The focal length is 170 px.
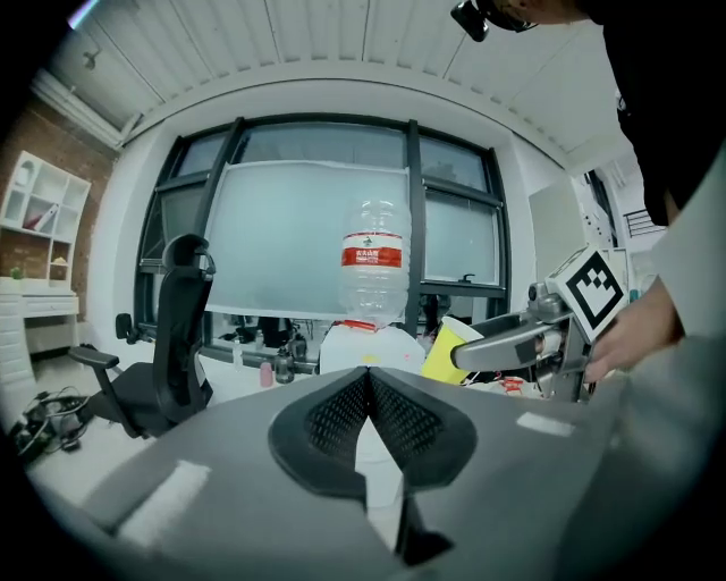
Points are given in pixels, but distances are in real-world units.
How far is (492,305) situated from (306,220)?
170.3cm

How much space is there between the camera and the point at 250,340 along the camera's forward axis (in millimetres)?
1171

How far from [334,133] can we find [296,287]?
134.8cm

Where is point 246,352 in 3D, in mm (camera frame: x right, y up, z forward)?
(-912, -494, 1134)

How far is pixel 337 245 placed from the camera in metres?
1.150

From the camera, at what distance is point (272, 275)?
1.105 m

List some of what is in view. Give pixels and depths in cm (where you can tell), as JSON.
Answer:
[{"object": "pale yellow paper cup", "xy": [445, 350], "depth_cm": 17.4}, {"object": "white water dispenser", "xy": [369, 345]}]

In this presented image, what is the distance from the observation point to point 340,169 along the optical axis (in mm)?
1152

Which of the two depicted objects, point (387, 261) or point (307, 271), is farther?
point (307, 271)

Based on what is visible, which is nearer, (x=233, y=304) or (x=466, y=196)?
(x=233, y=304)

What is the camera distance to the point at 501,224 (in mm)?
1225

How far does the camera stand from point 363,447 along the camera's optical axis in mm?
505

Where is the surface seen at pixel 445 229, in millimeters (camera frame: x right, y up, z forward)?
(626, 459, 1221)

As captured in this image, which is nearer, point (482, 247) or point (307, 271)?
point (307, 271)

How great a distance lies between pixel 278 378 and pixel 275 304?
19.20 inches

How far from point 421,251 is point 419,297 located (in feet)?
1.049

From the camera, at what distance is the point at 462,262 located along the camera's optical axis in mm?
1244

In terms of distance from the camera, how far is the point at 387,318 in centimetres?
52.9
